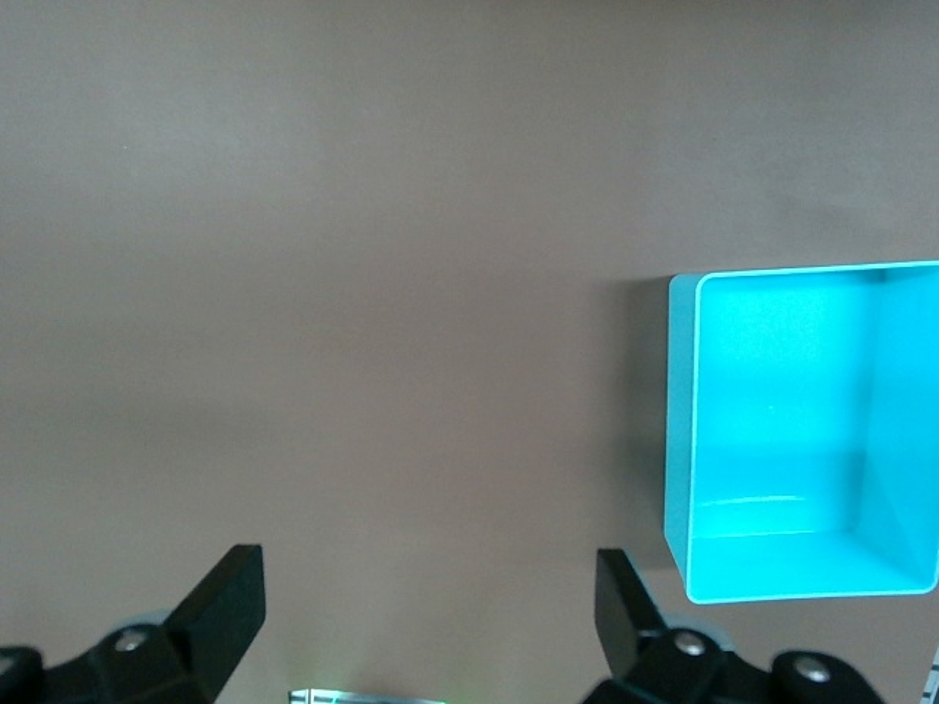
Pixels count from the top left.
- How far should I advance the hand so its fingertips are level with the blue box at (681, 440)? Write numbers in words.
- Fifteen inches.
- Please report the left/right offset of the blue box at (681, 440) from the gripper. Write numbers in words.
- Nine inches right.
